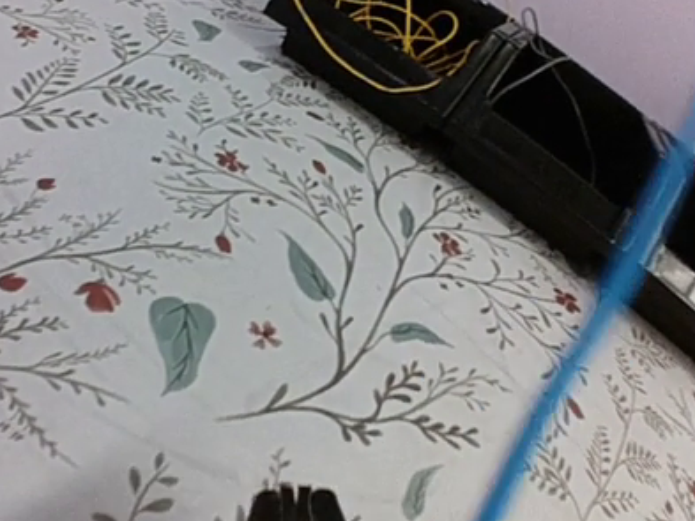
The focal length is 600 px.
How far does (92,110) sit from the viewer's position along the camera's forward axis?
0.212m

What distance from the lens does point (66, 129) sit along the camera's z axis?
19.6 cm

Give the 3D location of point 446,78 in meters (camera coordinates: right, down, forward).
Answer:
(0.054, -0.097, 0.311)

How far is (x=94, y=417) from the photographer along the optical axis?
0.419 feet

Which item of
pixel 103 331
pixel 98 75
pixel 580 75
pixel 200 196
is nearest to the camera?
pixel 103 331

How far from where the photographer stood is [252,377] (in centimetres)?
16.2

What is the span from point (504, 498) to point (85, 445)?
123 millimetres

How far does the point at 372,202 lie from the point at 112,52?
0.457 feet

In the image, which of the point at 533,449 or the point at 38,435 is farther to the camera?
the point at 533,449

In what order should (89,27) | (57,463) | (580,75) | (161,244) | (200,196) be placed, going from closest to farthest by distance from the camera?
(57,463) → (161,244) → (200,196) → (89,27) → (580,75)

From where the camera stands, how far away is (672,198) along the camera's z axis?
1.408ft

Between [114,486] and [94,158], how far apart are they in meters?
0.119

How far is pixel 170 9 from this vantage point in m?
0.323

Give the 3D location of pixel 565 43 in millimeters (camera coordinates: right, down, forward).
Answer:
(215, -206, 534)

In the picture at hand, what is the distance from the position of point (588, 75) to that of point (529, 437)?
0.322 metres

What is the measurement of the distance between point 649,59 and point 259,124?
1.394ft

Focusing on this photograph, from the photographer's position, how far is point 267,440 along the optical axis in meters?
0.149

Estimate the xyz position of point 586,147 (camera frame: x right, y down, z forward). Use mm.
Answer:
(188, -85, 443)

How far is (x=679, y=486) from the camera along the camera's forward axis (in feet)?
0.743

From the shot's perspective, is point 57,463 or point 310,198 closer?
point 57,463

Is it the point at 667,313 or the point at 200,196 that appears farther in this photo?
the point at 667,313

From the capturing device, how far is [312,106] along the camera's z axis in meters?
0.311

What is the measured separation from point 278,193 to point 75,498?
14.9 centimetres
